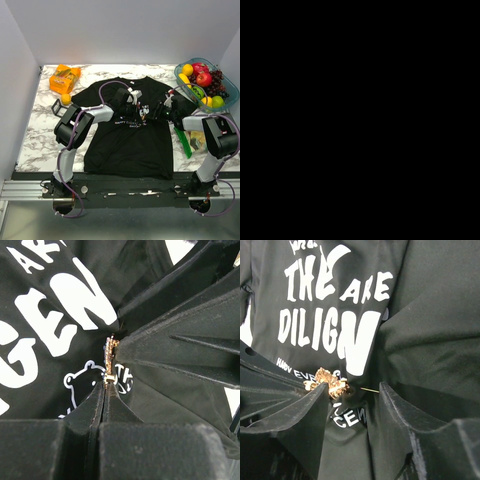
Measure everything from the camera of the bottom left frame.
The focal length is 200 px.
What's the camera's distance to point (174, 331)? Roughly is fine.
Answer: 0.11 metres
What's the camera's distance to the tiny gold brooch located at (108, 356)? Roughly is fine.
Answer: 0.13 metres
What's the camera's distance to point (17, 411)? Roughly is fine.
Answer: 0.13 metres
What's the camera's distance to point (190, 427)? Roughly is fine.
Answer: 0.03 metres
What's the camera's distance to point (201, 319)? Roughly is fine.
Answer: 0.10 metres
